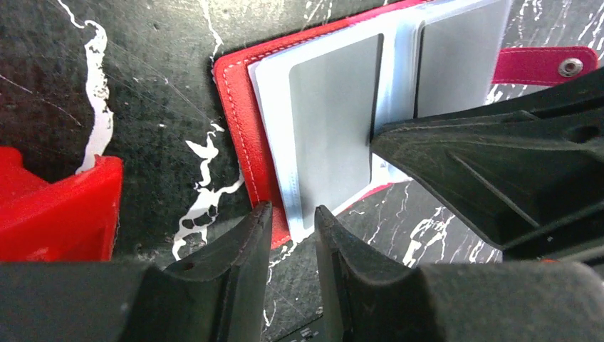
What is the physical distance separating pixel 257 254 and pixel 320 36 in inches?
3.29

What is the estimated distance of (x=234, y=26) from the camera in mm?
107

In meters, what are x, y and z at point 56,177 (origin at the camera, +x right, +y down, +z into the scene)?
(-0.080, 0.001, 0.102)

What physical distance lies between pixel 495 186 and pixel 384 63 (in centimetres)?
7.4

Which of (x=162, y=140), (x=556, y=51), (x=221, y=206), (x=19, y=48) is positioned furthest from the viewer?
(x=556, y=51)

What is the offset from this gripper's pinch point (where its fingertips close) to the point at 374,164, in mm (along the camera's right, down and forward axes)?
(46, -23, 21)

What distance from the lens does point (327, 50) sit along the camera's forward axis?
0.117 metres

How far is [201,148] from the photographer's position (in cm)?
12.3

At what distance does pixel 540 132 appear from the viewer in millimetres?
113

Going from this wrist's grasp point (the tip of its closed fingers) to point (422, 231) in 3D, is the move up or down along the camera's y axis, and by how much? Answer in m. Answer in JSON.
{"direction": "down", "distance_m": 0.031}

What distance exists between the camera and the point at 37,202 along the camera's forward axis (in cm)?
6.1

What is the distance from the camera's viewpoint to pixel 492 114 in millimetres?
131

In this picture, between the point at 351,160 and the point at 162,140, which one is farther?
the point at 351,160

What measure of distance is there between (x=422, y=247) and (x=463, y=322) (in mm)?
266

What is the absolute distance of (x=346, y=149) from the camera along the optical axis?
15.1cm

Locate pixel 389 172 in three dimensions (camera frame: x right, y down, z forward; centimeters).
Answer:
(5.4, -0.1, 17.9)

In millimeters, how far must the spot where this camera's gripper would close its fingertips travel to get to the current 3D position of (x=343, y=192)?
33

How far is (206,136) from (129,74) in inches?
1.34

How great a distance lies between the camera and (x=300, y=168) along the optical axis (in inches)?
5.47

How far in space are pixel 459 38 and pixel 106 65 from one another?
0.481 feet

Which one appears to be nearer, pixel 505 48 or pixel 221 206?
pixel 221 206

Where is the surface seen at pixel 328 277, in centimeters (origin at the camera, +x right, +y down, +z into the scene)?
(0.9, 2.9, 8.5)

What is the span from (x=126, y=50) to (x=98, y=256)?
0.203 feet

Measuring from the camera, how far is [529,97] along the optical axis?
129mm

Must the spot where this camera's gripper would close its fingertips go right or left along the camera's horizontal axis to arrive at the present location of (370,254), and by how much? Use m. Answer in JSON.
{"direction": "right", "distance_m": 0.023}

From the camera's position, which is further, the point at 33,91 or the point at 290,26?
the point at 290,26

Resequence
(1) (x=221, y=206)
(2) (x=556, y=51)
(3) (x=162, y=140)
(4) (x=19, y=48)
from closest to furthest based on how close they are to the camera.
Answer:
(4) (x=19, y=48) < (3) (x=162, y=140) < (1) (x=221, y=206) < (2) (x=556, y=51)
